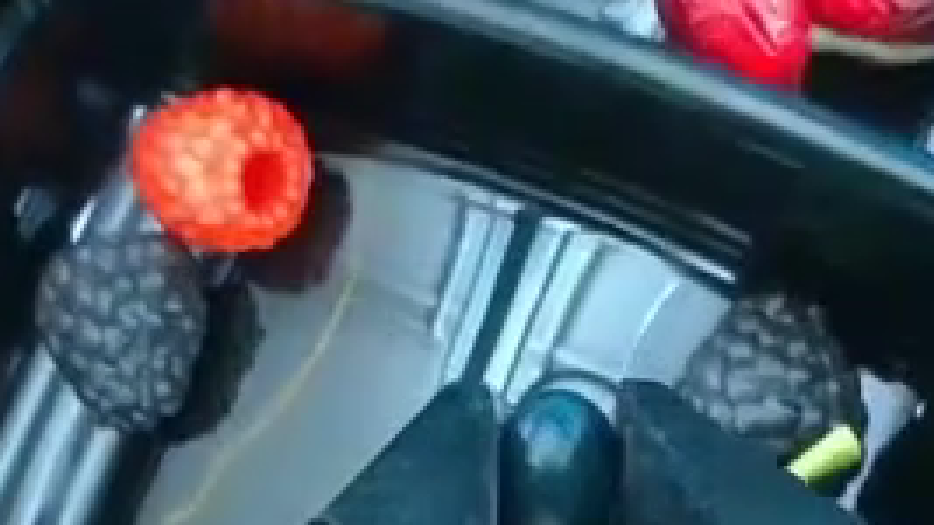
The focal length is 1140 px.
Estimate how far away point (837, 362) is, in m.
0.137
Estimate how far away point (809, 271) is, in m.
0.145
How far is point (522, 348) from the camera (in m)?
0.158
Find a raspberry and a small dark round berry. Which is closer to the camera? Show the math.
Raspberry: at (222, 166), depth ≈ 15.5 cm
Small dark round berry: at (554, 453), depth ≈ 9.9 cm
Compare the depths: 9.9 < 15.5
Answer: small dark round berry
